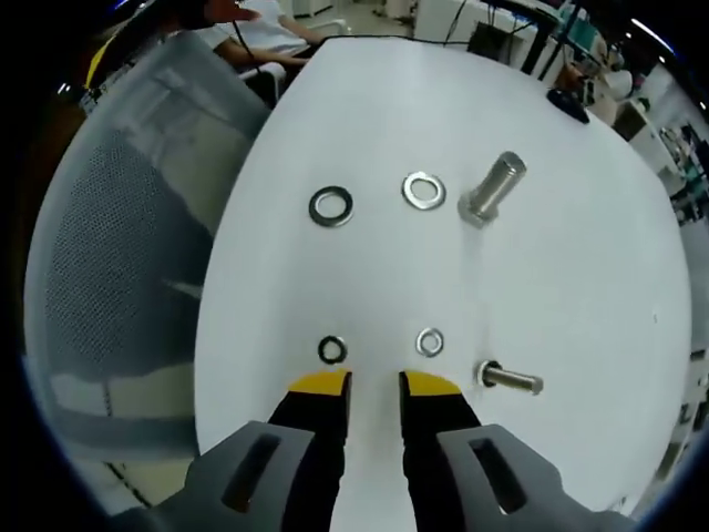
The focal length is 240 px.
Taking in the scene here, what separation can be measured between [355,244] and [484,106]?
24.1cm

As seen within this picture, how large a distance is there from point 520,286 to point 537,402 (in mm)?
97

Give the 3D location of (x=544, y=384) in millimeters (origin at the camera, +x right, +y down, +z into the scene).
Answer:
(144, 90, 128)

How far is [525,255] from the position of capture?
156 mm

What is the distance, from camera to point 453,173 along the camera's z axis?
17.6cm

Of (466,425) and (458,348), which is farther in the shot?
(458,348)

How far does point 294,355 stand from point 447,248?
127mm

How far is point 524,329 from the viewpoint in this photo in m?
0.141

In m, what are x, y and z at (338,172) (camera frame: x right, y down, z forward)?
(-0.019, -0.079, 0.177)

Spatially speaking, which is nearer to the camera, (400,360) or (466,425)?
(466,425)

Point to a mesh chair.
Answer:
(123, 256)

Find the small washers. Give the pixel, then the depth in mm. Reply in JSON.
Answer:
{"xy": [332, 351], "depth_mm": 142}

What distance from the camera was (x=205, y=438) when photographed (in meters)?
0.122

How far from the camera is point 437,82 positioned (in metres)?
0.217

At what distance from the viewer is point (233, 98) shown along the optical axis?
210 mm

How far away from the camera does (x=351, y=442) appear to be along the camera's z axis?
0.125 metres

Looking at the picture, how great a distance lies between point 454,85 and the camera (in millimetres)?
216

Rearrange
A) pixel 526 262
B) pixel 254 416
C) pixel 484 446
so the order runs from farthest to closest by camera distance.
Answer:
pixel 526 262, pixel 254 416, pixel 484 446

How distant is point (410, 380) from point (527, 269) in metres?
0.134
